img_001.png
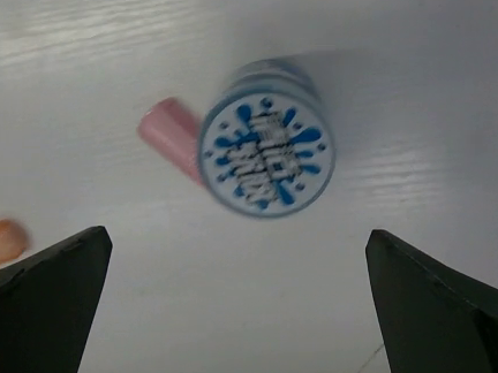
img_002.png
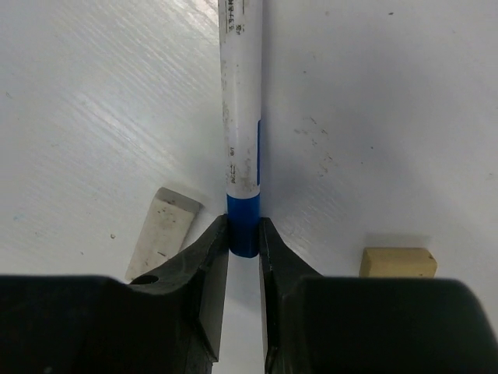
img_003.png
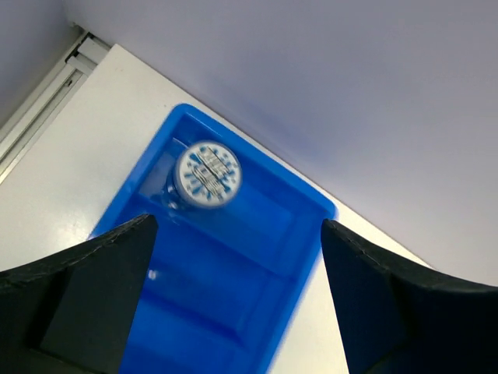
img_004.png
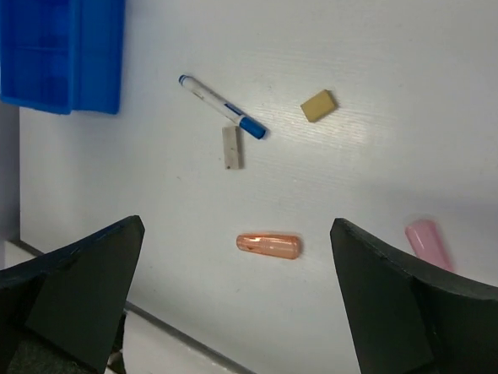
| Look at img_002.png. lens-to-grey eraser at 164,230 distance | 14 centimetres |
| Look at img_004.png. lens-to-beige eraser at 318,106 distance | 36 centimetres |
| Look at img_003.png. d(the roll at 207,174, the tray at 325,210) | 13 centimetres |
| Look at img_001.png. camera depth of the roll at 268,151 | 20 centimetres |
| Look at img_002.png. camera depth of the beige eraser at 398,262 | 15 centimetres |
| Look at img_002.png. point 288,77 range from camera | 12 centimetres |
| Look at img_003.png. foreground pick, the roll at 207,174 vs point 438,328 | Point 438,328 |
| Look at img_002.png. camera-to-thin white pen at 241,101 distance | 11 centimetres |
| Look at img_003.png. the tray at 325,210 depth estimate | 33 centimetres |
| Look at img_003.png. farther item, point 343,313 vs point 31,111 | Point 31,111 |
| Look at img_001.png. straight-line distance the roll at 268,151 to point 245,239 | 11 centimetres |
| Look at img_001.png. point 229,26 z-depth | 25 centimetres |
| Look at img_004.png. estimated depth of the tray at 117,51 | 49 centimetres |
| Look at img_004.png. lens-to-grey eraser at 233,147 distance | 41 centimetres |
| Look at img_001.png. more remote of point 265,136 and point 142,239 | Point 142,239 |
